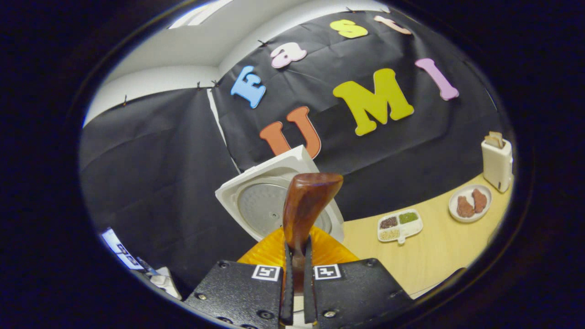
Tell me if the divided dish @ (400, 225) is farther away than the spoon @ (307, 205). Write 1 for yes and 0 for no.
1
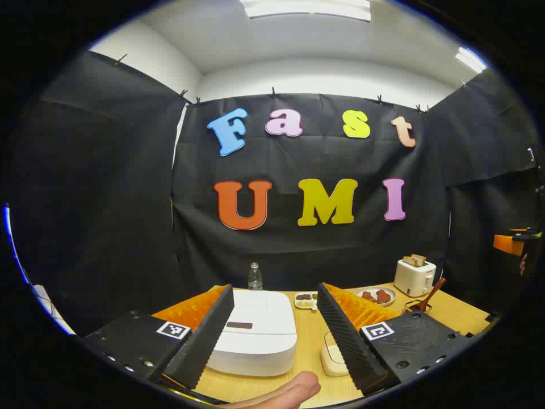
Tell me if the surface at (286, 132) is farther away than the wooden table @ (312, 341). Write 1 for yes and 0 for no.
1
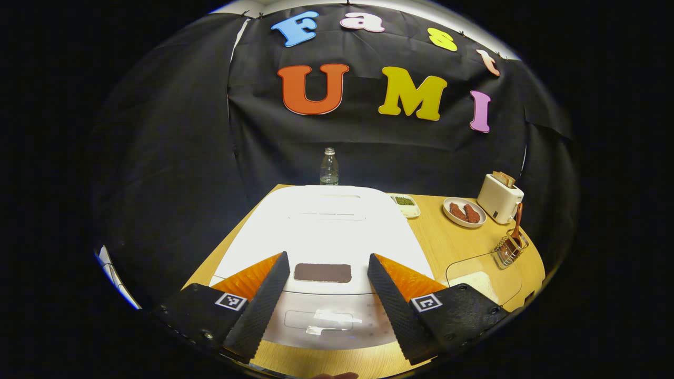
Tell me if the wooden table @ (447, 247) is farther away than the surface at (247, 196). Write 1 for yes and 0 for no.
0
